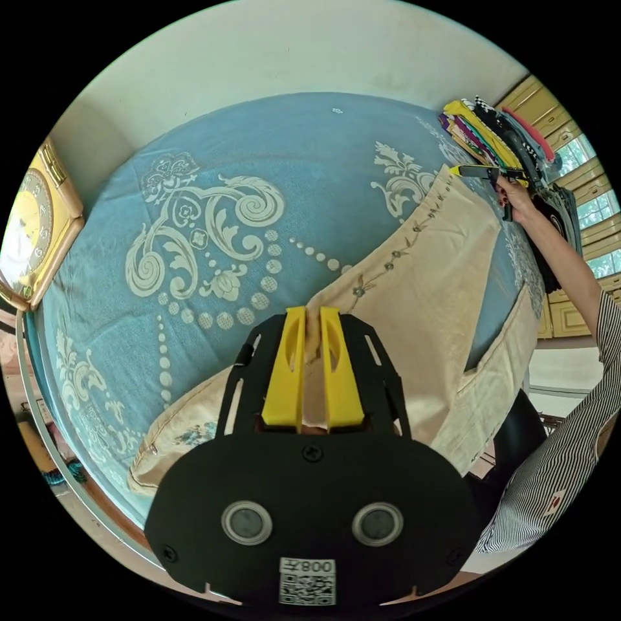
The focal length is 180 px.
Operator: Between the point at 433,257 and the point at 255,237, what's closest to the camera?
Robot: Going with the point at 255,237.
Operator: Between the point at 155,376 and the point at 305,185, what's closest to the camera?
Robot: Going with the point at 155,376.
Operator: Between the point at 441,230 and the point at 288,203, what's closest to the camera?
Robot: Going with the point at 288,203.
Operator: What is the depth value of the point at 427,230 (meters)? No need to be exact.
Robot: Maybe 0.27 meters.
